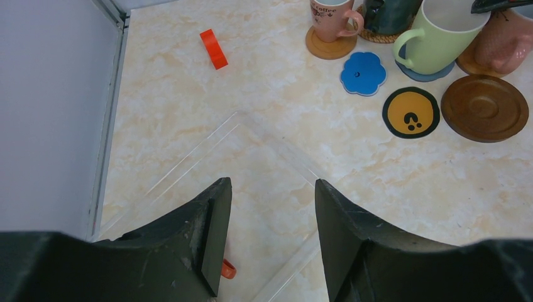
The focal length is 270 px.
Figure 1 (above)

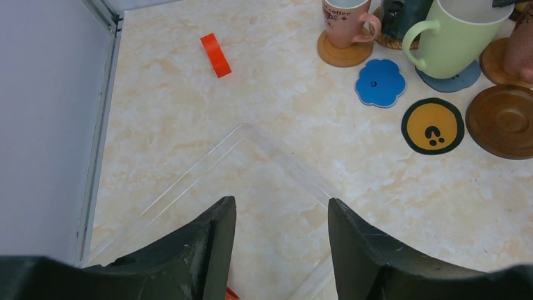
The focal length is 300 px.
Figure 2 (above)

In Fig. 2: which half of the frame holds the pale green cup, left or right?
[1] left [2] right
2
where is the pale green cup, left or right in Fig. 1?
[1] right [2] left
1
